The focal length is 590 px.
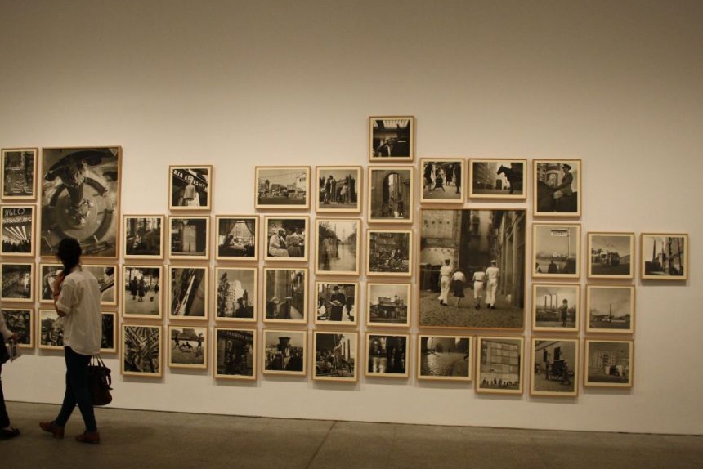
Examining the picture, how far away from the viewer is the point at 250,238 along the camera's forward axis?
7.53 metres

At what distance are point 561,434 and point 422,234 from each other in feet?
9.43

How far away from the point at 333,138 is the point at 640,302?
4.25 meters

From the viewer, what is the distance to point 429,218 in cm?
734

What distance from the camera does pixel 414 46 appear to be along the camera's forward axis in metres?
7.48

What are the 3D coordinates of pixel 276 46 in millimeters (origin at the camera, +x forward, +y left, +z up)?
(7660, 980, 2444)

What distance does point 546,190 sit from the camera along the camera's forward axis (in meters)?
7.24

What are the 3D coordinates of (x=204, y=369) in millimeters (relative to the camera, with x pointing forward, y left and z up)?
(7533, 1917, -1767)

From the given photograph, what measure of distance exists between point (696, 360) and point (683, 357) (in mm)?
139

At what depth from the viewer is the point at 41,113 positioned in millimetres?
8024

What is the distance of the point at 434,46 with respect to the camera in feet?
24.5

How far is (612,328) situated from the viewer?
7131mm

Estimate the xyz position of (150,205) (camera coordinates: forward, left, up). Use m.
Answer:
(7.75, 2.70, 0.39)

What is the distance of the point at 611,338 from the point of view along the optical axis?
715cm

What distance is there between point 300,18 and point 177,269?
3643 millimetres

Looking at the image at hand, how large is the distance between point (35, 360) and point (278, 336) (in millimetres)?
3441

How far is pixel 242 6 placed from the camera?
771cm

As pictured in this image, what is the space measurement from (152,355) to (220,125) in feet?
10.4
